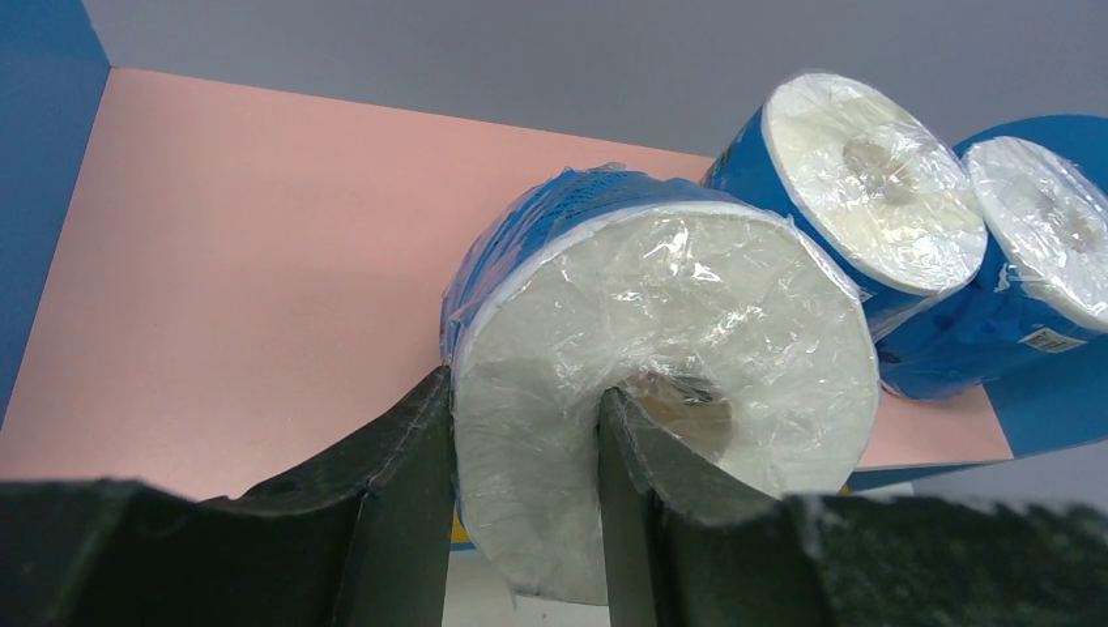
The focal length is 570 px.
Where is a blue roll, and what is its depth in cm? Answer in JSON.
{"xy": [1025, 314], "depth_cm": 24.7}
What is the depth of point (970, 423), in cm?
33.4
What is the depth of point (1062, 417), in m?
0.311
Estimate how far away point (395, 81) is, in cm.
51.2
